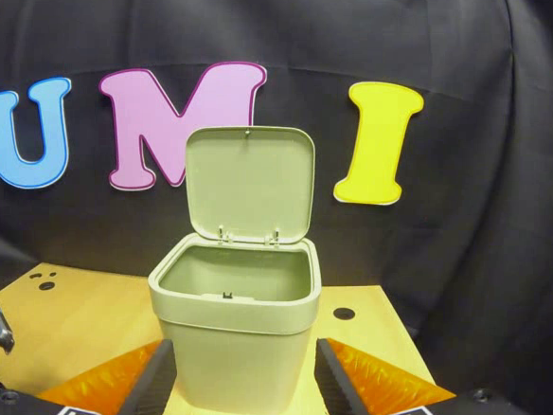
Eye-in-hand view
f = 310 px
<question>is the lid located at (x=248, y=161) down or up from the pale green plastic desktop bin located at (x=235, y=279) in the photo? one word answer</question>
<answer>up</answer>
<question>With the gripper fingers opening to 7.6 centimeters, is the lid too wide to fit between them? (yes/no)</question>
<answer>yes</answer>
